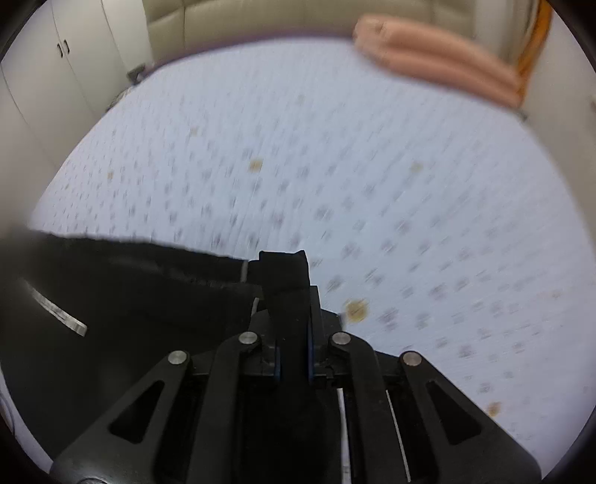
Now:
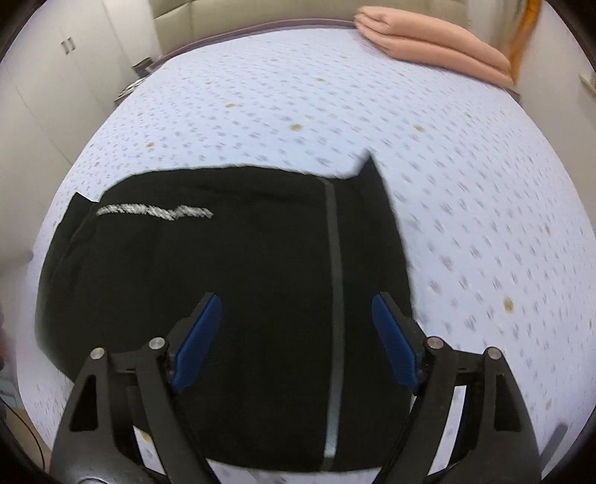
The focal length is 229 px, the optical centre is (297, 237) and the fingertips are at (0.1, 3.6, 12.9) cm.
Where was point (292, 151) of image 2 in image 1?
[243, 200]
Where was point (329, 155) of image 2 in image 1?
[286, 208]
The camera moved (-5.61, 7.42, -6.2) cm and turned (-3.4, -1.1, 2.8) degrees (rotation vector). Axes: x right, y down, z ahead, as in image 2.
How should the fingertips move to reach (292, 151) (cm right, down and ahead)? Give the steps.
In image 1: (243, 200)
Lens distortion: small
With the camera's turn undone = (243, 200) rotated by (3.4, 1.1, -2.8) degrees = (245, 189)
Disparity in x = 245 - 292 = -47 px
Pixels from centre = 245 - 297 = -52 px
Depth = (focal length * move right - pixels from centre * move ahead) / disparity = (229 * (-5.61) - (-52) * (-6.2)) / (-47) = (-1284.69 - 322.4) / (-47) = -1607.09 / (-47) = 34.2 cm
Right of the camera ≈ -0.7 cm
Down from the camera ≈ -13.4 cm
Offset = (right, down, depth) - fingertips = (-0.7, -13.4, 34.2) - (0.1, 3.6, 12.9) = (-0.8, -17.0, 21.3) cm
Between the fingers? no
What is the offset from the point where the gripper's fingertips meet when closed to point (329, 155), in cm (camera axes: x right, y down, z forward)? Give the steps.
In image 1: (286, 208)
Lens distortion: too large to triangulate
Estimated depth ≈ 32.5 cm
Right of the camera ≈ 4.8 cm
Down from the camera ≈ -12.2 cm
Offset = (right, down, depth) - fingertips = (4.8, -12.2, 32.5) - (0.1, 3.6, 12.9) = (4.7, -15.8, 19.6) cm
Between the fingers? no
